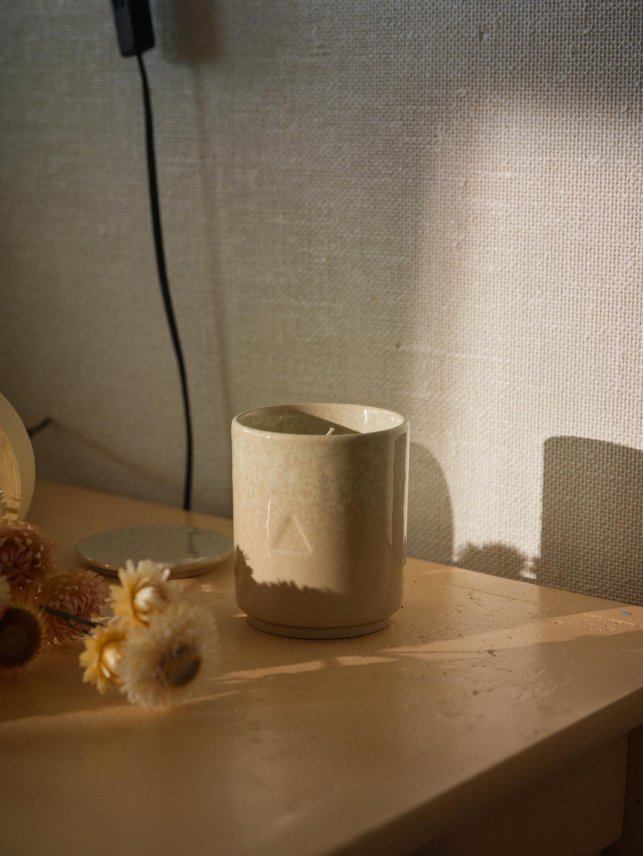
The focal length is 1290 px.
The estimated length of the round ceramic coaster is 8 centimeters.
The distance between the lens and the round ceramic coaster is 68 centimeters.
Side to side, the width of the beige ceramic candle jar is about 8 centimeters.
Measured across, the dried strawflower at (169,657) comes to 5 centimeters.
